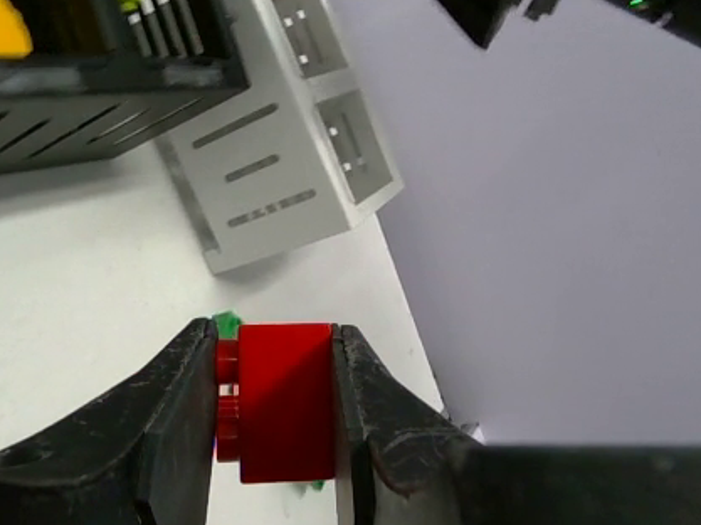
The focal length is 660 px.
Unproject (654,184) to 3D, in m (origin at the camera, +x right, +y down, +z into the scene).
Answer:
(0.306, -0.079, 0.688)

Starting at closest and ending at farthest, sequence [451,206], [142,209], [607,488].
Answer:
[607,488], [142,209], [451,206]

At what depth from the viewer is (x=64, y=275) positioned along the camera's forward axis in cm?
39.3

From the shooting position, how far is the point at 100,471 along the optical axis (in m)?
0.06

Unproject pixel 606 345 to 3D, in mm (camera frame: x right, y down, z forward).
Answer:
(280, 92, 747)

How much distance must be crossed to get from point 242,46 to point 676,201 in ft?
1.57

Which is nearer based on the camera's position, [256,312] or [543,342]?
[256,312]

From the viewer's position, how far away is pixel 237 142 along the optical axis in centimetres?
45.3

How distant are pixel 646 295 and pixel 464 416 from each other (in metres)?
0.26

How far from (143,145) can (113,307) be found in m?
0.13

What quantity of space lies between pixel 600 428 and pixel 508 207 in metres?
0.27

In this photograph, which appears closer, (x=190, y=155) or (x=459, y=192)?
(x=190, y=155)

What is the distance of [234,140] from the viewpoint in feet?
1.49

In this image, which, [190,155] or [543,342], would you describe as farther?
[543,342]

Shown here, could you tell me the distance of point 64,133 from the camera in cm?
32.9

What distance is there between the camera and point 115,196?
0.44 meters

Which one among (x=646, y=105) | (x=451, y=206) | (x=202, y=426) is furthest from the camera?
(x=451, y=206)

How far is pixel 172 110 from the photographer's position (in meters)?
0.36

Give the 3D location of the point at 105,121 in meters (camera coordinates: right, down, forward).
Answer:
(-0.128, -0.073, 0.335)

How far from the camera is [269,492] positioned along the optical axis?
1.635 feet

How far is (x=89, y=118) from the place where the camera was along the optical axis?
0.32 metres

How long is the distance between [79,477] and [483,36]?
40.2cm

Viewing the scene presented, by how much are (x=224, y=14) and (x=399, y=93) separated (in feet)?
1.39
